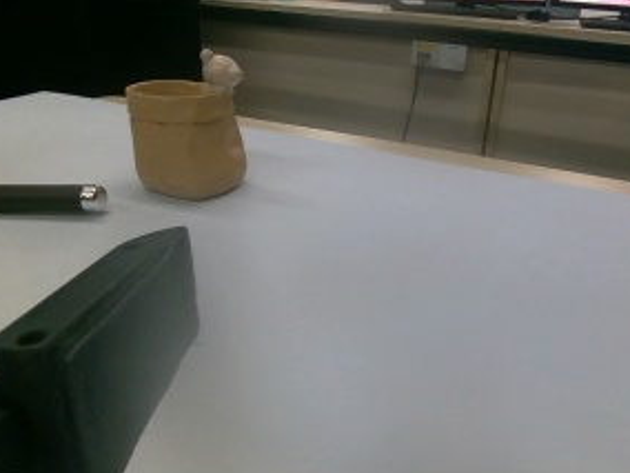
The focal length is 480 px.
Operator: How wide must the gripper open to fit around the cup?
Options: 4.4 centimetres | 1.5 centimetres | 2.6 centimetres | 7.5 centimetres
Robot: 7.5 centimetres
